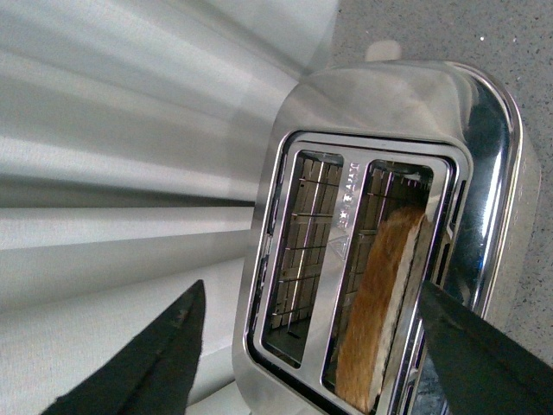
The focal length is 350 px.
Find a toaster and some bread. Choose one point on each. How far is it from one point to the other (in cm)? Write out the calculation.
Toaster: pixel (373, 138), depth: about 19.0 cm
Bread: pixel (365, 346), depth: about 18.9 cm
Gap in the image plane: about 11.5 cm
Depth gap = 19.0 - 18.9 = 0.1 cm
Straight-line distance = sqrt(gap in the image plane^2 + depth gap^2) = sqrt(11.5^2 + 0.1^2) = 11.5 cm
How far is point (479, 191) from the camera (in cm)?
15.6
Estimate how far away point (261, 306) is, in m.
0.240
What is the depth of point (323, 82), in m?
0.215
